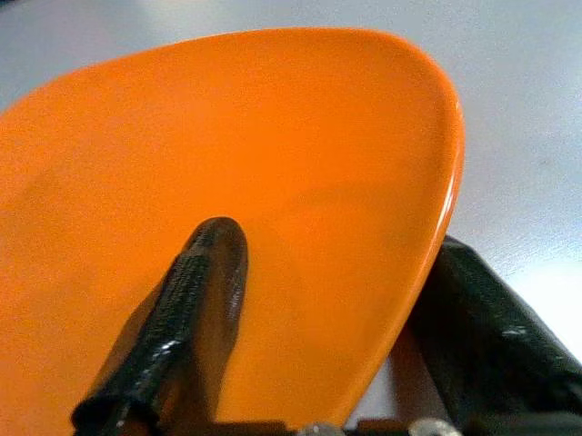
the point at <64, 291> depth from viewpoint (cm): 12
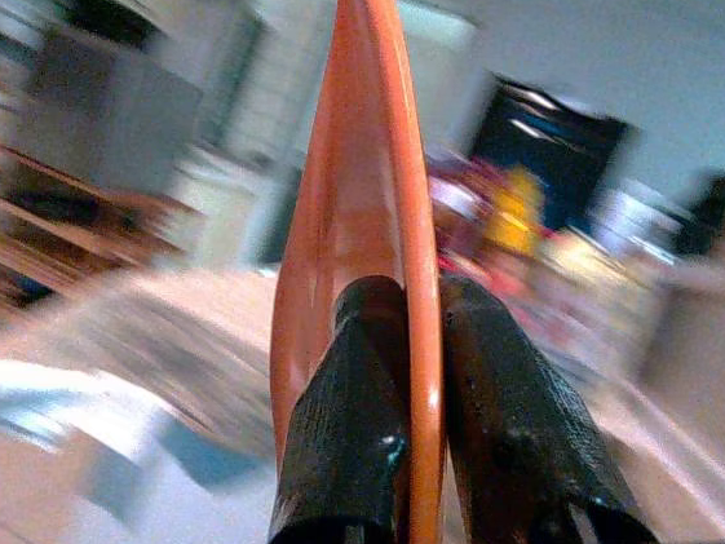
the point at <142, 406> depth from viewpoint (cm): 41
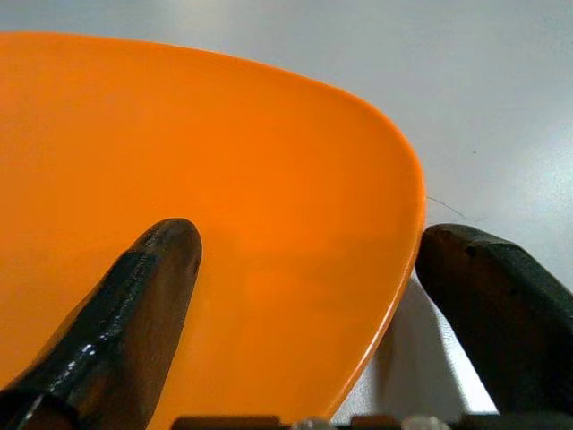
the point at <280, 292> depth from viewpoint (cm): 10
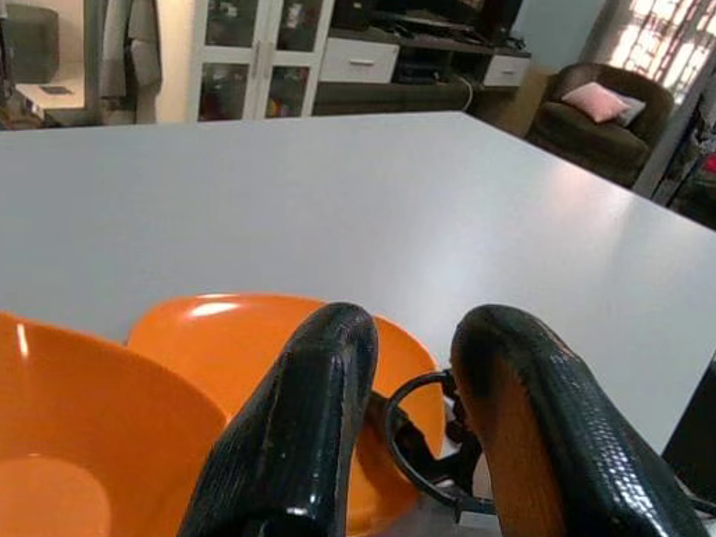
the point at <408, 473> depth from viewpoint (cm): 33
